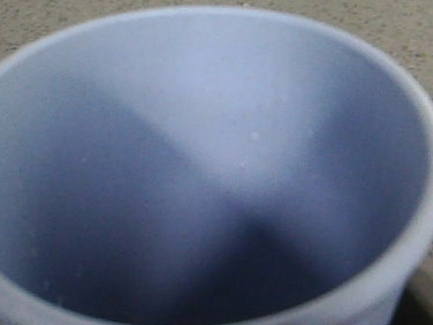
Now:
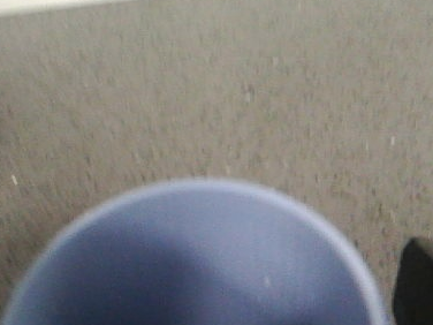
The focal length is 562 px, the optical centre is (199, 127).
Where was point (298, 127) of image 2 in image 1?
hidden
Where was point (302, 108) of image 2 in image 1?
hidden
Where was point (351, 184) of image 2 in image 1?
hidden
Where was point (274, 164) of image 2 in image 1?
hidden
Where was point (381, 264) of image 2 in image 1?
hidden
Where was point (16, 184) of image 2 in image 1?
out of view
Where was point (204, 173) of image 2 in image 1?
hidden
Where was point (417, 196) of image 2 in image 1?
hidden
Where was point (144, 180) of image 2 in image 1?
hidden
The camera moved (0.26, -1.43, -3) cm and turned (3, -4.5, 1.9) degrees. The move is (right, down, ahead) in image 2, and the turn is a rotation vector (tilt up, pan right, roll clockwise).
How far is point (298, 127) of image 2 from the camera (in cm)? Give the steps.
Same point in image 1: hidden, so can't triangulate
Estimated depth ≈ 32.8 cm
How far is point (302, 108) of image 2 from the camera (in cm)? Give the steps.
Same point in image 1: hidden, so can't triangulate
Estimated depth ≈ 34.0 cm
